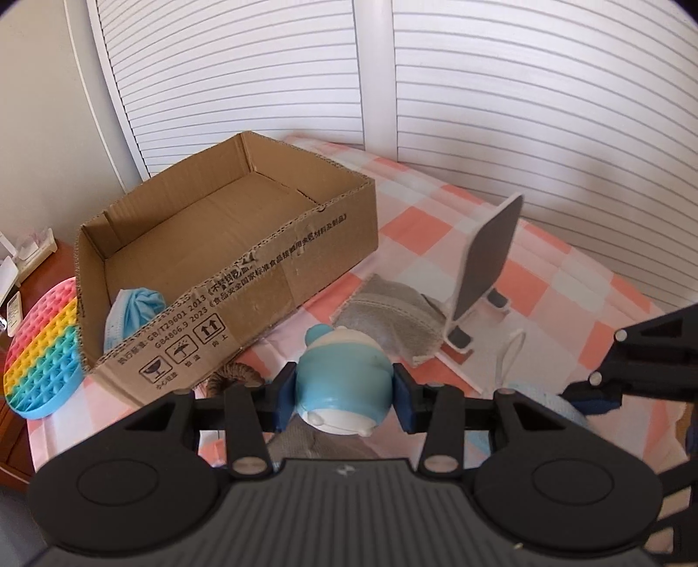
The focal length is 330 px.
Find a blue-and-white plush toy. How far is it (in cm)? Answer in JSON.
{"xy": [343, 370], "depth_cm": 12.6}
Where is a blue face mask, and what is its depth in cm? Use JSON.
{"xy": [134, 308], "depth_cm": 22.1}
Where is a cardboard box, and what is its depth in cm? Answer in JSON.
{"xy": [241, 231], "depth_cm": 33.1}
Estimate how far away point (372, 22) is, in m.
0.306
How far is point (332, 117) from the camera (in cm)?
48.1
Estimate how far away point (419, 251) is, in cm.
30.2
